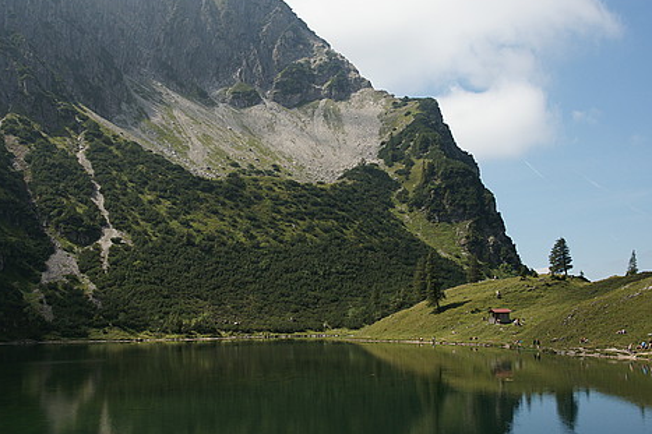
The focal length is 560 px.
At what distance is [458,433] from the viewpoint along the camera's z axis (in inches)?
2005

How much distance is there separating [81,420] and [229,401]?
56.2 feet

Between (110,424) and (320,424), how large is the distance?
2058cm

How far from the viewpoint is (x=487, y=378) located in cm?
7999

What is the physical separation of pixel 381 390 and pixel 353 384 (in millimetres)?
5958

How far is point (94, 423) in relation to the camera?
53.3 m

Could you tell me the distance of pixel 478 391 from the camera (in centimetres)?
7016

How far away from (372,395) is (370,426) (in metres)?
14.8

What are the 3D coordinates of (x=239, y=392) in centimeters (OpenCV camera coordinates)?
(-1132, 2291, 7070)

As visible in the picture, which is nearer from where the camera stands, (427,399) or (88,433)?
(88,433)

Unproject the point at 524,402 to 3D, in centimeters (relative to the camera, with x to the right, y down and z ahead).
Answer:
(2167, 2089, 6404)

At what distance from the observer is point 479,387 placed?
73068 mm

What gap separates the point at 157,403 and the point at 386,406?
26.2 m

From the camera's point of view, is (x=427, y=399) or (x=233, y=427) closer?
(x=233, y=427)

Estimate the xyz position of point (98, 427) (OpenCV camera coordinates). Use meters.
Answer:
(-22.03, 20.54, 51.66)

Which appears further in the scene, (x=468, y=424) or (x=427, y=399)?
(x=427, y=399)

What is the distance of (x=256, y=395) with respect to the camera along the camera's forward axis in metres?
68.7

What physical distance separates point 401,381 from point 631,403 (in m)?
27.5

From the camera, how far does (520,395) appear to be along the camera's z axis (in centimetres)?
6781

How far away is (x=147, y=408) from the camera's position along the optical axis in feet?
200

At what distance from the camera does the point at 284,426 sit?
53397mm
